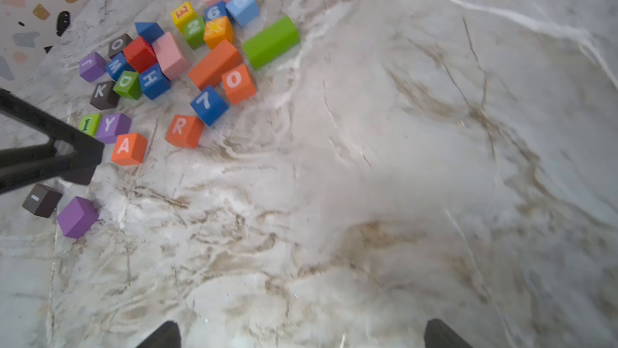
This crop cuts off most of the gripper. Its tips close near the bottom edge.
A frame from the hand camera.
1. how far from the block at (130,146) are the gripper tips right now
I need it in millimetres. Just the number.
277
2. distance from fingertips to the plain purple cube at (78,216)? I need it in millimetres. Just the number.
288
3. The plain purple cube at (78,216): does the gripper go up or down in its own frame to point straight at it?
down
